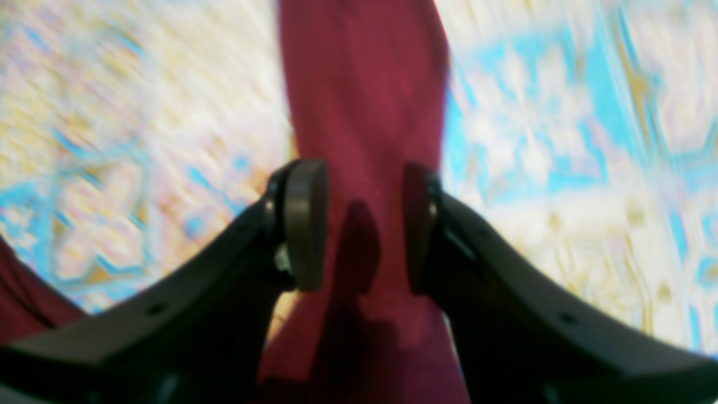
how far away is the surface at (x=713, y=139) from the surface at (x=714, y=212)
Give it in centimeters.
3.4 centimeters or so.
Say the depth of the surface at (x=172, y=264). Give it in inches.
Estimated at 7.2 inches.
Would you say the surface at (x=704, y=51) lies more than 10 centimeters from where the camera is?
yes
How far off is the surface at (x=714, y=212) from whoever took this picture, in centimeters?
It's roughly 13.4 centimeters from the lens.
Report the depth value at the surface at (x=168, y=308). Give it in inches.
Roughly 2.2 inches.
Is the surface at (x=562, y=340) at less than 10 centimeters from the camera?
yes
